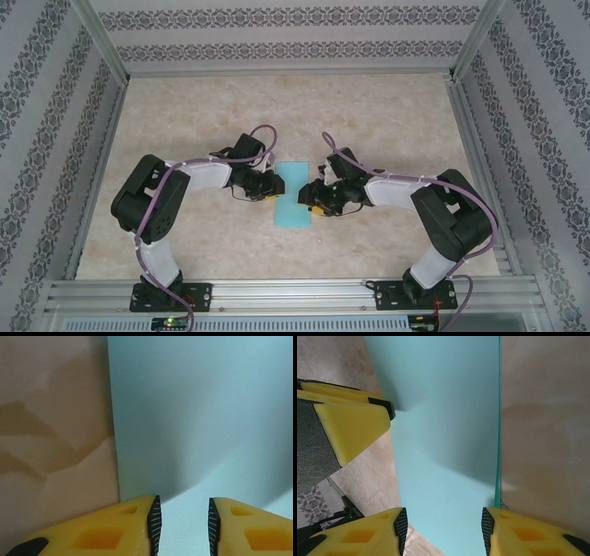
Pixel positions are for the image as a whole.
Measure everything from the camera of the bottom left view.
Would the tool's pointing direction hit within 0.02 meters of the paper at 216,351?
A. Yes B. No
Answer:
B. No
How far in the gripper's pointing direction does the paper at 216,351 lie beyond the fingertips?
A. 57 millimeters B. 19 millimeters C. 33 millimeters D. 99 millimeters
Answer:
B. 19 millimeters
